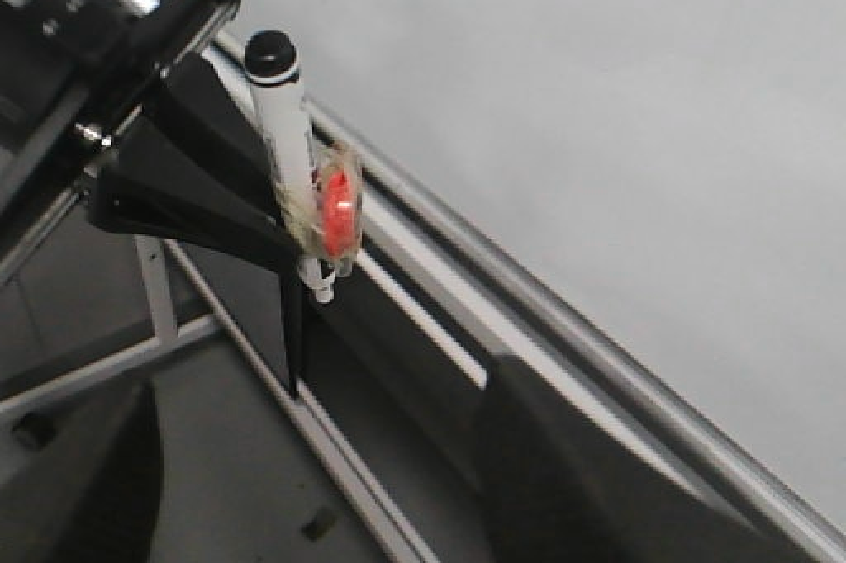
Operator: how far the white marker @ (x=271, y=58) from gripper fingers
Robot: I'd put it at 0.11 m.
